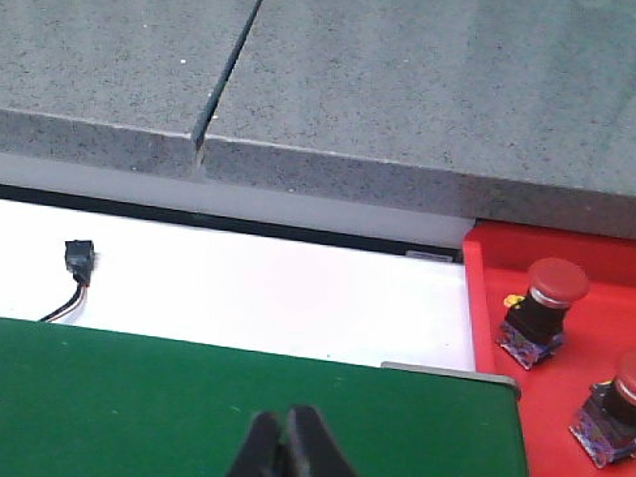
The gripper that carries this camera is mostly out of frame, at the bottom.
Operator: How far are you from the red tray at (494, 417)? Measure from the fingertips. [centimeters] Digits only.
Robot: 26.4
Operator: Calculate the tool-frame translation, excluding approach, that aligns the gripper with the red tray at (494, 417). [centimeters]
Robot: right 11.2, then down 12.0
